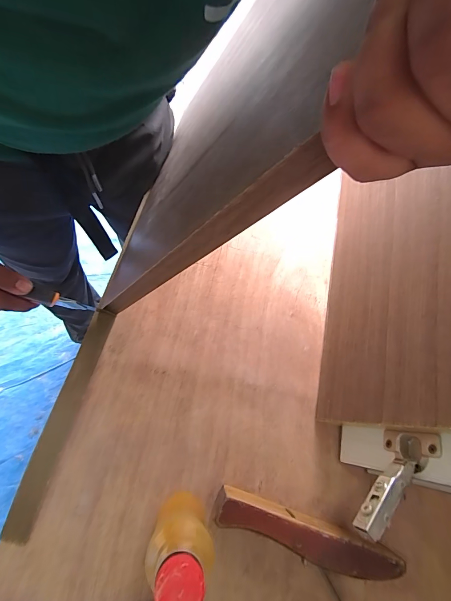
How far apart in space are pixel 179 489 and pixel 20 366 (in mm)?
847

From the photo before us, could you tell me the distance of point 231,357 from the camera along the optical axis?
420mm

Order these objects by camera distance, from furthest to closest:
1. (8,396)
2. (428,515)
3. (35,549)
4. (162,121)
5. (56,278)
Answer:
1. (8,396)
2. (56,278)
3. (162,121)
4. (428,515)
5. (35,549)

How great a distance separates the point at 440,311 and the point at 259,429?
0.241m

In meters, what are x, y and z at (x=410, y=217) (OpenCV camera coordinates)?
(0.223, -0.100, 0.369)

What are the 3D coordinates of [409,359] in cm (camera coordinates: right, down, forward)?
(18.0, 5.7, 29.9)

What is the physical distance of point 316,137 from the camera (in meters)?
0.129

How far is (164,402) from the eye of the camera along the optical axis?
38.8 cm

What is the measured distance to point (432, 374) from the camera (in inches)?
10.74

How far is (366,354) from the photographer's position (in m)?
0.355

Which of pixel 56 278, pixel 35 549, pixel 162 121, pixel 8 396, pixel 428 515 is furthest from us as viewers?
pixel 8 396

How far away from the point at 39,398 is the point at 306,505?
87.8 centimetres

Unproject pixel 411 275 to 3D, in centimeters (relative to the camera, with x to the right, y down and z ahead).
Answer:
(20.4, -2.7, 33.6)

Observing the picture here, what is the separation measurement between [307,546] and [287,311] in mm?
273

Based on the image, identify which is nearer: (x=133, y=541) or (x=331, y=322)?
(x=133, y=541)

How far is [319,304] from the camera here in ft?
1.526

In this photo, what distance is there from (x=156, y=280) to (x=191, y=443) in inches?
8.24

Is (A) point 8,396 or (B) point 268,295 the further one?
(A) point 8,396

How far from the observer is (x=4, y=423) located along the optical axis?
35.20 inches

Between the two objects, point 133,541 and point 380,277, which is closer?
point 133,541

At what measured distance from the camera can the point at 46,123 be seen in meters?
0.259

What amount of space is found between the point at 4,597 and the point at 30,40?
47.7 cm

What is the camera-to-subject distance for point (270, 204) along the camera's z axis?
0.167 m
